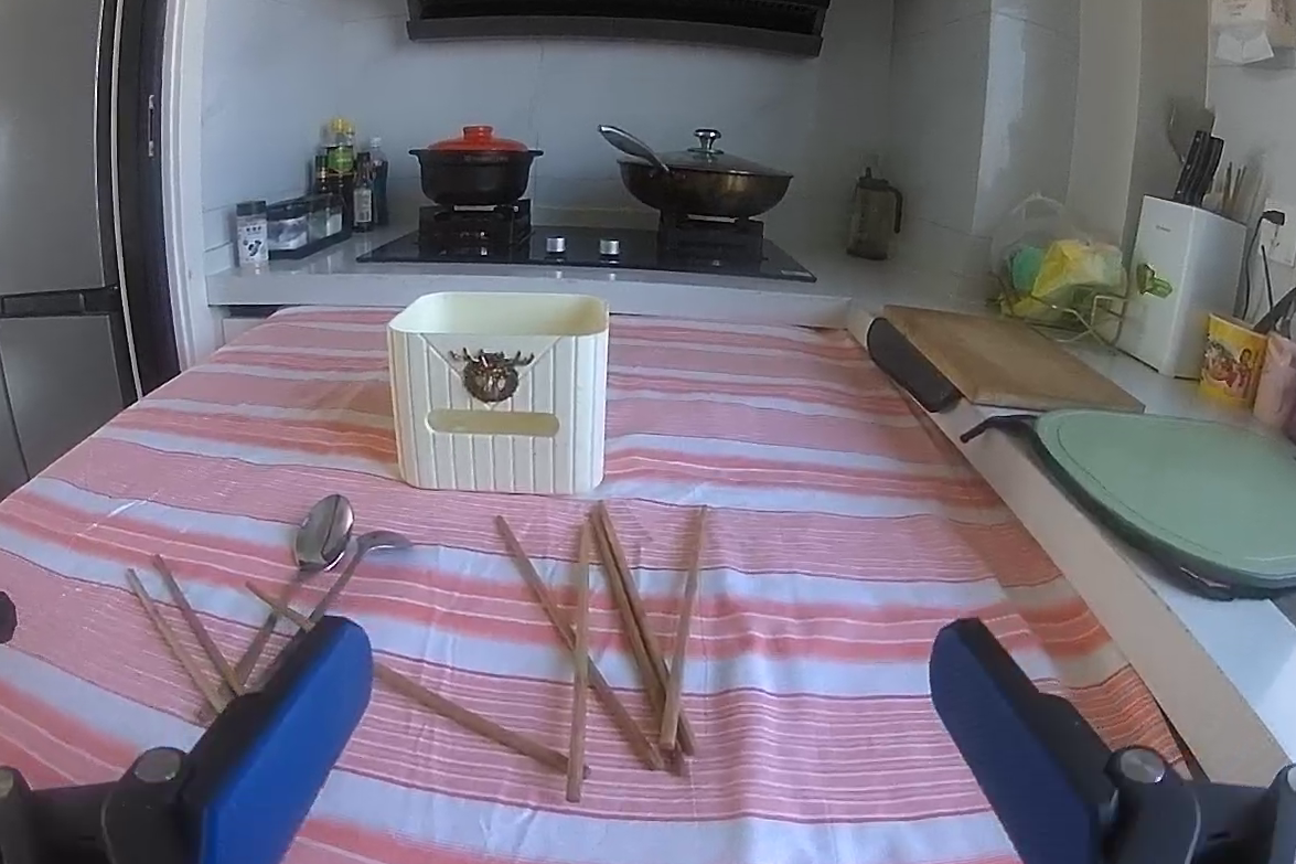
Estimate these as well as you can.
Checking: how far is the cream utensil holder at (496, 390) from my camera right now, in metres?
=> 0.470 metres
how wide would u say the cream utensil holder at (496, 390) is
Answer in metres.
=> 0.157 metres
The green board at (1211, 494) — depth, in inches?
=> 15.8 inches
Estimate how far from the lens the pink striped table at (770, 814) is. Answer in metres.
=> 0.256 metres
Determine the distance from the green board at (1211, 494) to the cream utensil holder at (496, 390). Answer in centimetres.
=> 56.7 centimetres
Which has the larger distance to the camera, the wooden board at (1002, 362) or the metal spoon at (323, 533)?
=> the wooden board
